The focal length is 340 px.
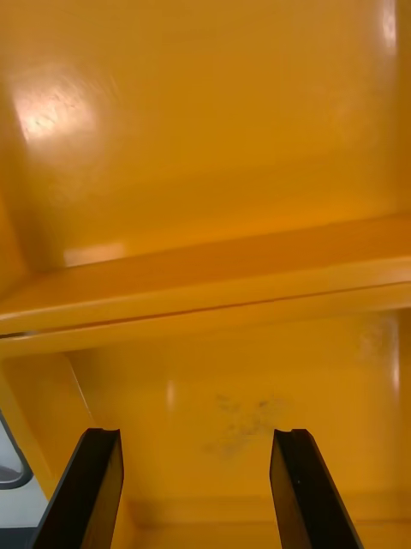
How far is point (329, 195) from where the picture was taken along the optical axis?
22.6 centimetres

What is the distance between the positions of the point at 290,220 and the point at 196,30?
13.1 centimetres

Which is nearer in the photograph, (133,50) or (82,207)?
(133,50)

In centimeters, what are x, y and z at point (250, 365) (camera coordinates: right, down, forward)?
(4.4, 7.6, 28.2)

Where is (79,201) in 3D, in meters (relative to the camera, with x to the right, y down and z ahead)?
(-0.087, -0.053, 0.246)

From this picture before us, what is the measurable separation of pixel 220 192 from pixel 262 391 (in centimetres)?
17.2

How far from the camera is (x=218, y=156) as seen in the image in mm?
225

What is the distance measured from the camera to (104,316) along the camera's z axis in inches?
8.05

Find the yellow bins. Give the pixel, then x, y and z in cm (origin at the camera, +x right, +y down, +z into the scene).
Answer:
[206, 172], at (0.6, -6.9, 22.9)

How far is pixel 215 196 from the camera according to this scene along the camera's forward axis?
0.234 m

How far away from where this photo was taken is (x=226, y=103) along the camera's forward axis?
21.2 cm

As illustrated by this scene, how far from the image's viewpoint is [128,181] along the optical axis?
237 millimetres

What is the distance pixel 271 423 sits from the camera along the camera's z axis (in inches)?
11.91

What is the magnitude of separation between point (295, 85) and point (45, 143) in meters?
0.170

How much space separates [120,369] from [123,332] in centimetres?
10.5

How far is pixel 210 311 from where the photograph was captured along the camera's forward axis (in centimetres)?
19.5

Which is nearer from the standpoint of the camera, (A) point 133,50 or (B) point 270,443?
(A) point 133,50

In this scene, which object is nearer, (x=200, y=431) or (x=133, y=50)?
(x=133, y=50)
